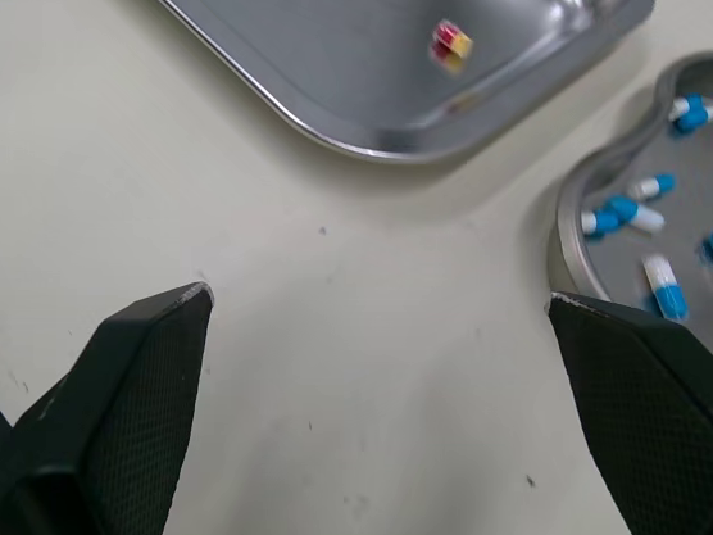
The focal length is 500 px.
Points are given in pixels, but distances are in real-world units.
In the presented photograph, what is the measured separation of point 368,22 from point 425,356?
0.16 m

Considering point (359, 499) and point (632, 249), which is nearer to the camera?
point (359, 499)

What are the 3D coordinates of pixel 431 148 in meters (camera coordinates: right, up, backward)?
(0.025, 0.040, -0.168)

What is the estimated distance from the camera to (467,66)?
228mm

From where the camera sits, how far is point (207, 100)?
0.19m

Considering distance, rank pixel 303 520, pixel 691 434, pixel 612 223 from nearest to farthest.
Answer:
1. pixel 691 434
2. pixel 303 520
3. pixel 612 223

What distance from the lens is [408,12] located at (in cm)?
24.0

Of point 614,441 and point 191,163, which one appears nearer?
point 614,441

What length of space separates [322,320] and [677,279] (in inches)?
5.24

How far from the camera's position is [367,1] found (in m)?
0.24

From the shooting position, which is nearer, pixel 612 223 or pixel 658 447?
pixel 658 447

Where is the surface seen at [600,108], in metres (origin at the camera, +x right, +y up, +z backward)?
(0.108, 0.070, -0.223)

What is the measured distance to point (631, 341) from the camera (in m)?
0.08

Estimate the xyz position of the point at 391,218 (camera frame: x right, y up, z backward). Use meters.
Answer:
(0.012, 0.017, -0.179)

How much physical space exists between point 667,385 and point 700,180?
0.598 feet

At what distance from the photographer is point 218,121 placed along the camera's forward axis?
0.19 m

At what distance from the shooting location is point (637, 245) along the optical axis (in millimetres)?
188

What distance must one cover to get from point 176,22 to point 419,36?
0.357 feet

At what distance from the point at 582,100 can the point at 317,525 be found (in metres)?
0.20

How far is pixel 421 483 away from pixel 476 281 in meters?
0.07

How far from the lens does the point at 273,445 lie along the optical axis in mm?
136

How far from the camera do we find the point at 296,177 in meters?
0.18

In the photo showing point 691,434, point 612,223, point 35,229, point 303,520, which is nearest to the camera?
point 691,434
